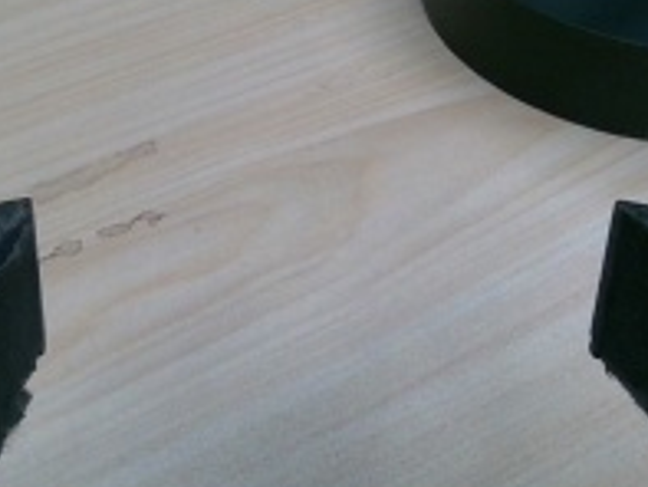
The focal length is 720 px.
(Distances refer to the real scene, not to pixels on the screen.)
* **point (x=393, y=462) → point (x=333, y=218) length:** 66 millimetres
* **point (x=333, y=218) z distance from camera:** 194 millimetres
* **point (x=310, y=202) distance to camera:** 198 millimetres
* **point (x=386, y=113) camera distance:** 215 millimetres
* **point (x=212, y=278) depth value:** 185 millimetres
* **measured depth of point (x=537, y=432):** 159 millimetres
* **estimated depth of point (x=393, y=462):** 157 millimetres
